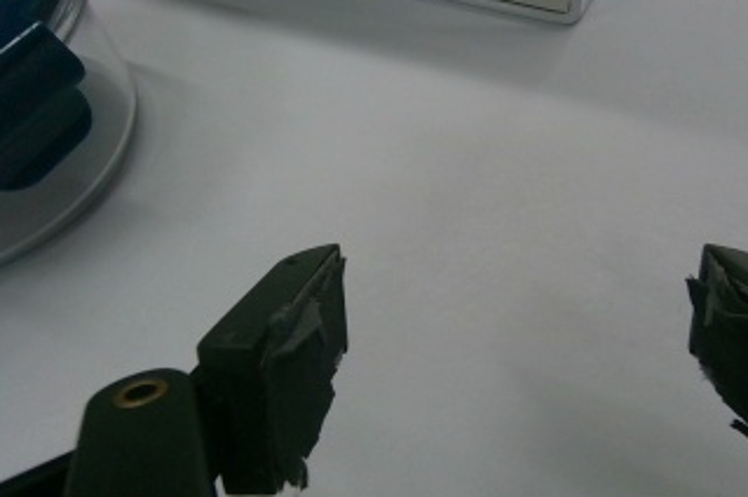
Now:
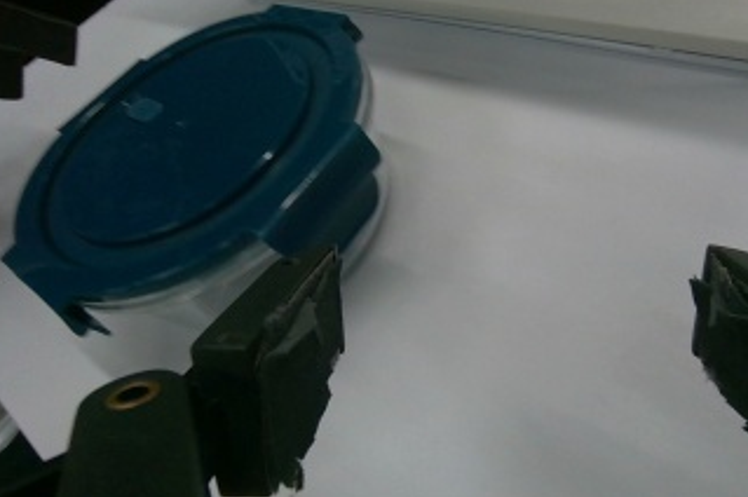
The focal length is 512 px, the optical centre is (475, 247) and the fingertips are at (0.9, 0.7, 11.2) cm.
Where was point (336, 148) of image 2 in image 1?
[8, 48]
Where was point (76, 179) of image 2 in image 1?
out of view
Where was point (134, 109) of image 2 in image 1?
out of view
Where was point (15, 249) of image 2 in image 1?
out of view
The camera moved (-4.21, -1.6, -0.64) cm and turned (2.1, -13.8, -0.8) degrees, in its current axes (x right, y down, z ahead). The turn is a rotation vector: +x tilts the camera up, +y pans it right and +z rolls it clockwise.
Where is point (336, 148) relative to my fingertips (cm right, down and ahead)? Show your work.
In image 1: (8, 48)
Lens distortion: small
With the camera's turn undone = (8, 48) rotated by (-2.1, 13.8, 0.8) degrees = (202, 94)
Parallax in x = 202 - 336 = -134 px
Pixels from centre = 202 - 475 = -273 px
Depth = (focal length * move right - pixels from centre * move ahead) / parallax = (512 * (-4.21) - (-273) * (-0.64)) / (-134) = (-2155.52 - 174.72) / (-134) = -2330.24 / (-134) = 17.4 cm
Right of the camera = (x - centre x) * depth / focal length = (336 - 475) * 17.4 / 512 = -4.7 cm
Down from the camera = (y - centre y) * depth / focal length = (148 - 247) * 17.4 / 512 = -3.4 cm
From the fingertips = (right, down, depth) - fingertips = (-4.7, -3.4, 17.4) - (0.9, 0.7, 11.2) = (-5.6, -4.1, 6.2) cm
Between the fingers? no
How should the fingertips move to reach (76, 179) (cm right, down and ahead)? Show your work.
In image 1: out of view, so can't triangulate
Estimated depth ≈ 19.7 cm
Right of the camera ≈ -15.5 cm
Down from the camera ≈ -2.7 cm
From the fingertips = (right, down, depth) - fingertips = (-15.5, -2.7, 19.7) - (0.9, 0.7, 11.2) = (-16.4, -3.4, 8.5) cm
Between the fingers? no
